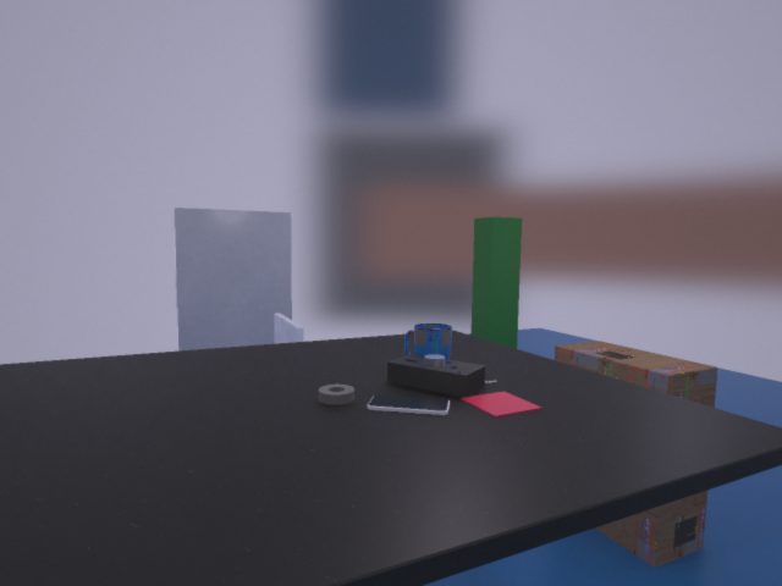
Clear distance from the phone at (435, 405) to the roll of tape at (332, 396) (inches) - 1.4 in
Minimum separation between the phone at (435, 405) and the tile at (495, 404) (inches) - 1.4 in
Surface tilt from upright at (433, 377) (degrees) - 0°
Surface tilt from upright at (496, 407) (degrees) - 90°
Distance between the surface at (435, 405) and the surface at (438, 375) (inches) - 4.5 in
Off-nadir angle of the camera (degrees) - 84°
